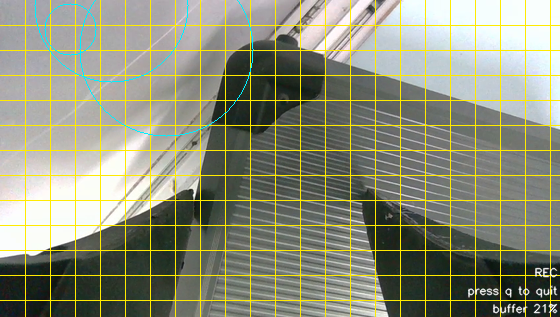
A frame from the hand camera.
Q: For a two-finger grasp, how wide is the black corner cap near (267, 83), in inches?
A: 1.9
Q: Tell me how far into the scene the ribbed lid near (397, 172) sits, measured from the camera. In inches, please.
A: 6.1
